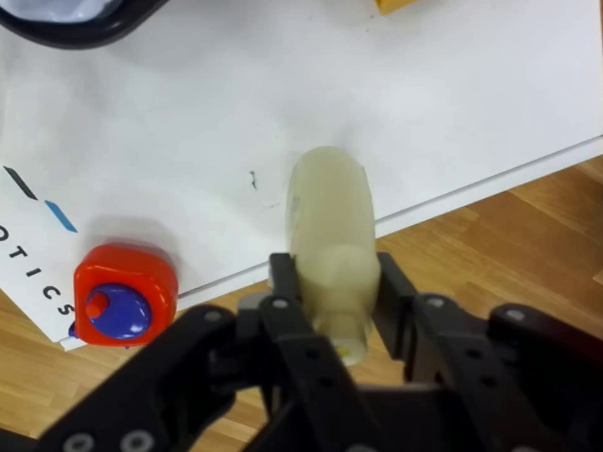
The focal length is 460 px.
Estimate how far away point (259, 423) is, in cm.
51.3
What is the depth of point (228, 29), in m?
0.197
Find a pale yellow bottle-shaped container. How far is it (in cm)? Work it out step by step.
Position in the image: (328, 209)
Opposite edges: (294, 261), (375, 251)
Apparent span = √((375 − 294)² + (261 − 251)²) = 82 px
Physical span ≈ 2.7 cm
Distance from the camera = focal length × physical span ÷ apparent span = 460 × 2.7 ÷ 82 = 15.1 cm
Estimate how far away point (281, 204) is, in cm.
24.1
